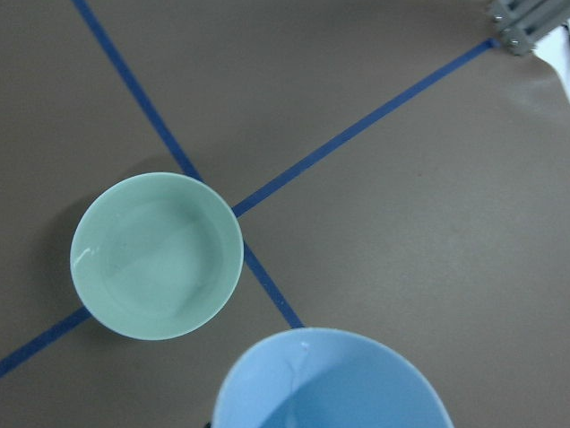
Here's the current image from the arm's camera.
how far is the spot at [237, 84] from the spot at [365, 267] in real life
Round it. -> 9 inches
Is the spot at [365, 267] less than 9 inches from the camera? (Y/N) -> N
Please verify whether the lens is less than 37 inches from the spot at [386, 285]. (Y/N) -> Y
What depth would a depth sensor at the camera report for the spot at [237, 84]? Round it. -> 17 inches
